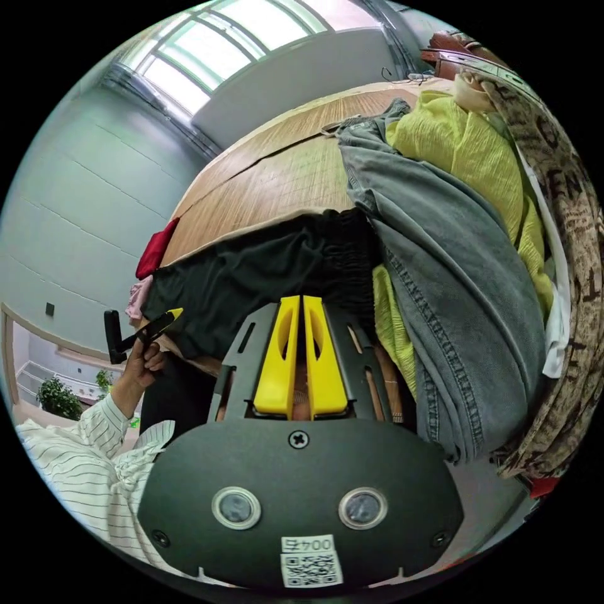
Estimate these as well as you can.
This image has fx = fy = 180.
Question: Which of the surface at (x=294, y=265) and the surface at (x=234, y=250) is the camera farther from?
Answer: the surface at (x=234, y=250)

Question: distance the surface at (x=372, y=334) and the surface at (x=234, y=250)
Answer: 36.1 centimetres

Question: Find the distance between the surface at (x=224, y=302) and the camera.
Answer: 35.5 centimetres

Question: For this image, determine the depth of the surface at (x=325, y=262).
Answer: 21.8 centimetres

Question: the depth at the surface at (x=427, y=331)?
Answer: 15.2 centimetres

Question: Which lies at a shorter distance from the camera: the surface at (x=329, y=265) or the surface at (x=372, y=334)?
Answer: the surface at (x=372, y=334)

